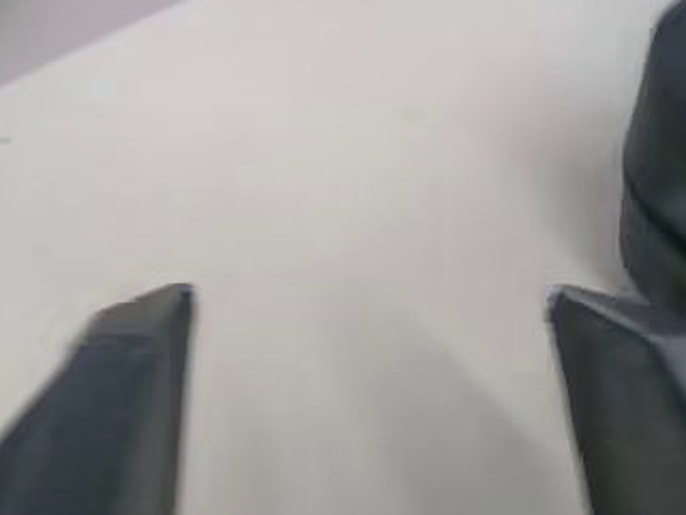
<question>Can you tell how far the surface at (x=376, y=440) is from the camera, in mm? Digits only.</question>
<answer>159</answer>
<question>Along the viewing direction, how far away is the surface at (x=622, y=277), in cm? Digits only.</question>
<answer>18</answer>
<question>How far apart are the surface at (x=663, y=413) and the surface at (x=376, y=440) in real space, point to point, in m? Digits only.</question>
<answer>0.09</answer>
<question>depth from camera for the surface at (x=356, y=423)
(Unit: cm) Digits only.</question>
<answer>16</answer>
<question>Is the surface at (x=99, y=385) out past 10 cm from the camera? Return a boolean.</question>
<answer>False</answer>
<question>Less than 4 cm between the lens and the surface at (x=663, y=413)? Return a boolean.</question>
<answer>False</answer>
